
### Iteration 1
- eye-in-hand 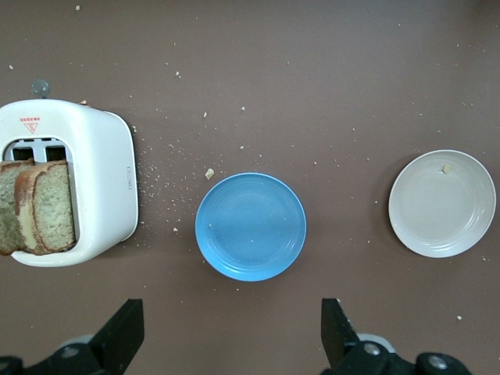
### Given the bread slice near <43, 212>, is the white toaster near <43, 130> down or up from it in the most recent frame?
up


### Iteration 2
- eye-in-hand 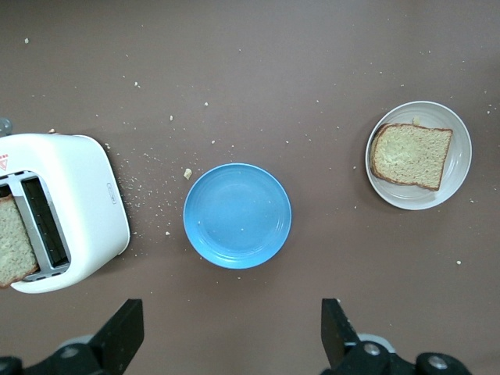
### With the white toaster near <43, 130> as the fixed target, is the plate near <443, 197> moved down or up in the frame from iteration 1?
up


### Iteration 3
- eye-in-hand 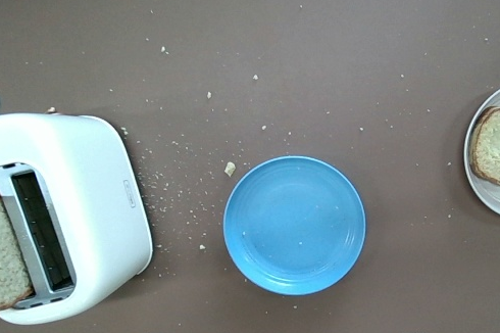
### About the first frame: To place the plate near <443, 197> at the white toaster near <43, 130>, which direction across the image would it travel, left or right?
left

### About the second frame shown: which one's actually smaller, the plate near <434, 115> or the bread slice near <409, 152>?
the bread slice

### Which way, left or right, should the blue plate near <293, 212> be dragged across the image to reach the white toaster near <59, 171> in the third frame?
left

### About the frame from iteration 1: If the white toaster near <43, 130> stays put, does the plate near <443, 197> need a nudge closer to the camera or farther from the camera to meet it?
closer

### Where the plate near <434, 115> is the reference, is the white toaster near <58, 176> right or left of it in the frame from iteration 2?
left

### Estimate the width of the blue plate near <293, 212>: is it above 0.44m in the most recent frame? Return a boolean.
false

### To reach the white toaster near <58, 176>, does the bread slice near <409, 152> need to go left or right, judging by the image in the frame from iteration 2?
left

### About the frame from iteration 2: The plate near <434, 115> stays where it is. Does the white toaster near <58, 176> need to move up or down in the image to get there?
up

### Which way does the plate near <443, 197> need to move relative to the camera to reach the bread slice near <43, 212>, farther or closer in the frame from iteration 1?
closer

